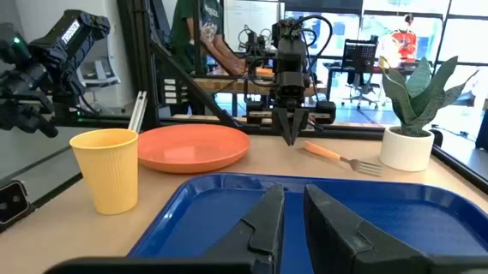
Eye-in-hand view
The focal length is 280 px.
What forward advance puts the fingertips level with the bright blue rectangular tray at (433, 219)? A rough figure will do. The fingertips would come level with the bright blue rectangular tray after a forward move of 257 mm.
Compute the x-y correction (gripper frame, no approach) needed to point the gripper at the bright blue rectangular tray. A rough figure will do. Along its own axes, the gripper should go toward the bright blue rectangular tray by 226 mm to the right and 181 mm down.
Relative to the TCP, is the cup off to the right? no
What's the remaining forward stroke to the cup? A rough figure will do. The gripper's remaining advance to be level with the cup is 238 mm.
